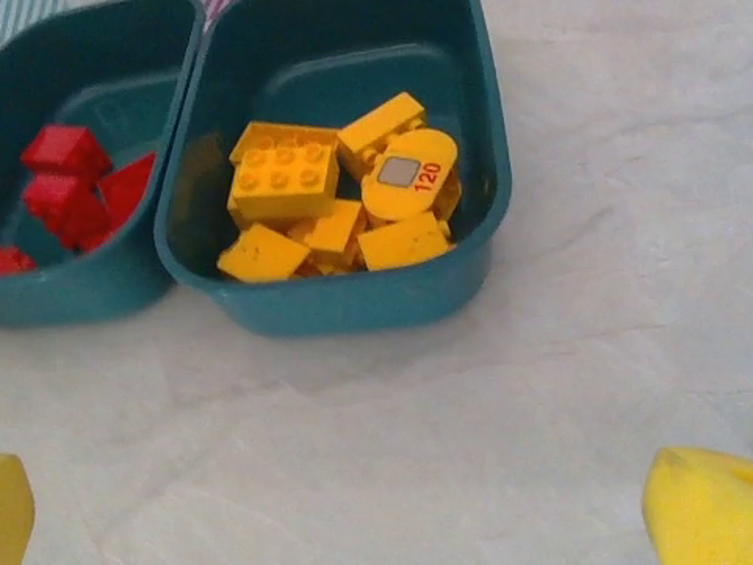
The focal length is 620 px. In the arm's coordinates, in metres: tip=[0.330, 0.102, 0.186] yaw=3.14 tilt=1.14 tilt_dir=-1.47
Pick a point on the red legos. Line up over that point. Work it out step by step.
Red legos: at (69, 196)
Where the gripper would land: below the picture
Error right in the picture ≈ -0.180 m
Error up in the picture ≈ 0.212 m
Picture right, in the arm's axes = (cos(yaw), sin(yaw)) = (cos(3.14), sin(3.14)) = (-1.000, 0.002)
Picture up, in the arm's axes = (-sin(yaw), cos(yaw)) = (-0.002, -1.000)
Move = error right · picture right + error up · picture up = -0.180 · (-1.000, 0.002) + 0.212 · (-0.002, -1.000) = (0.180, -0.212) m
New position = tip + move = (0.330, 0.102) + (0.180, -0.212) = (0.510, -0.110) m
Distance to move = √(0.180² + (-0.212)²) = 0.278 m
Lined up before moving (within 0.02 m)? 0.278 ≥ 0.02, so no
